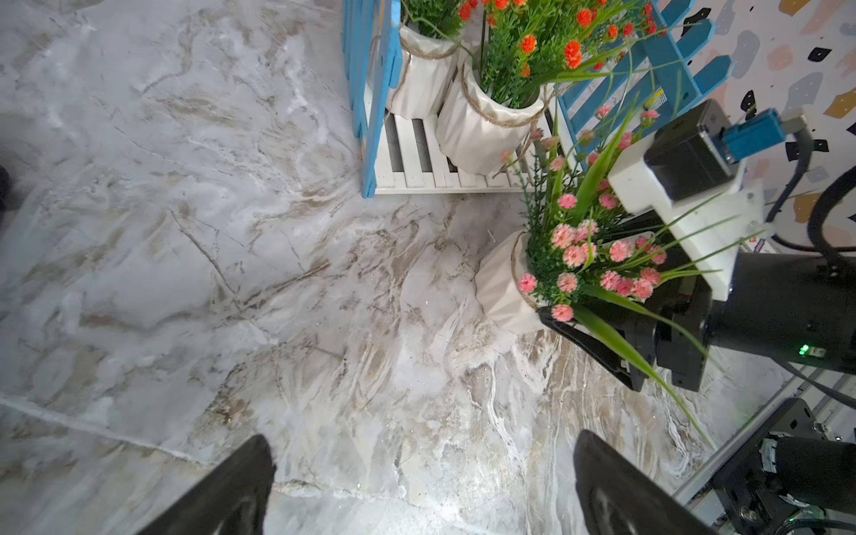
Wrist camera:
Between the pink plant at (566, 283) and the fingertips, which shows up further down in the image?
The fingertips
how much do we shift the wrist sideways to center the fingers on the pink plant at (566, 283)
Right 10.0cm
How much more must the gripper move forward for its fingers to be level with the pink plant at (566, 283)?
12.5cm
